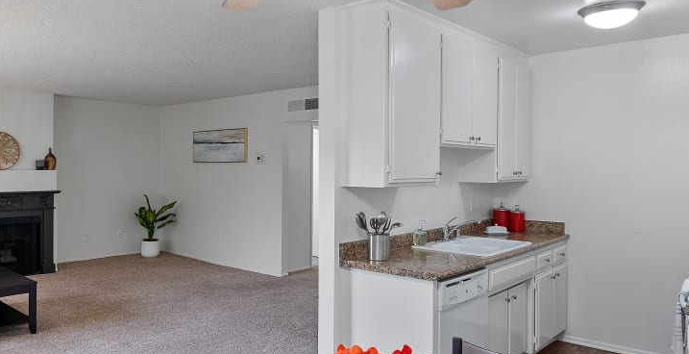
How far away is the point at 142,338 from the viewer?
173 inches

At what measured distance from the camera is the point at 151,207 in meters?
8.60

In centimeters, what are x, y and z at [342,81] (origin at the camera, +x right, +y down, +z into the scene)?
(-2, -56, 322)

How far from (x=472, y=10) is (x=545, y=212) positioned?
6.91 feet

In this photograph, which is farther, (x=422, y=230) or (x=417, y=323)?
(x=422, y=230)

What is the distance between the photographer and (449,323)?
3.08 m

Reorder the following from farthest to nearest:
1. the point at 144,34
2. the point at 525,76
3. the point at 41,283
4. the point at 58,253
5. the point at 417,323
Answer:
the point at 58,253
the point at 41,283
the point at 525,76
the point at 144,34
the point at 417,323

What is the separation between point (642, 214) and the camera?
4.29 m

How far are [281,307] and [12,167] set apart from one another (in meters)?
4.00

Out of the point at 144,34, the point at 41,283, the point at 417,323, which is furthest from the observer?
the point at 41,283

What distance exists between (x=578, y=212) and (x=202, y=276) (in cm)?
436

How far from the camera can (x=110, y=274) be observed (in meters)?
6.80

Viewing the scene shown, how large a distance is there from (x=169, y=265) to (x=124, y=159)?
191 cm

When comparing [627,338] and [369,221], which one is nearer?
[369,221]

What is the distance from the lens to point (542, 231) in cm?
474

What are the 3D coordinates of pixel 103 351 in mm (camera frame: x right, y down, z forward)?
(-1788, 1280, 4063)

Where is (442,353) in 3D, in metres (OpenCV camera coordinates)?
(0.51, 0.93, 3.09)

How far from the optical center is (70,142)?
757 centimetres

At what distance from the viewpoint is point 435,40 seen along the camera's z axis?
3529mm

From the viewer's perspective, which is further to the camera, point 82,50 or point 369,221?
point 82,50

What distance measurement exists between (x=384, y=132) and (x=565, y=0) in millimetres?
1250

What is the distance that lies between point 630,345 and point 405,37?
114 inches

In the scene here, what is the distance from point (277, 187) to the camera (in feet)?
23.1
